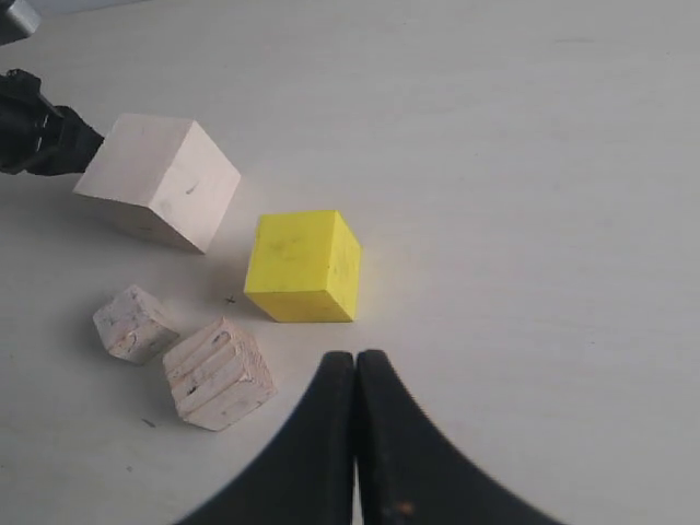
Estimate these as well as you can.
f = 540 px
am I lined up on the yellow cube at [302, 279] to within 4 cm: no
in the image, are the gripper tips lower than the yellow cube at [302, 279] yes
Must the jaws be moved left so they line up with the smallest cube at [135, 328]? yes
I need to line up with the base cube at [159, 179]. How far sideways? left 13.3 cm
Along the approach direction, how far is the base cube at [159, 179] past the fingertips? 27.6 cm
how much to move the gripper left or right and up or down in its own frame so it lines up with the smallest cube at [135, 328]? left 15.3 cm, down 12.3 cm
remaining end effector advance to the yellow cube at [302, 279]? 21.3 cm
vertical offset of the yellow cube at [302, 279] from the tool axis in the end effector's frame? down 6.9 cm
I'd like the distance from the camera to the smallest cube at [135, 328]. 39.4 cm
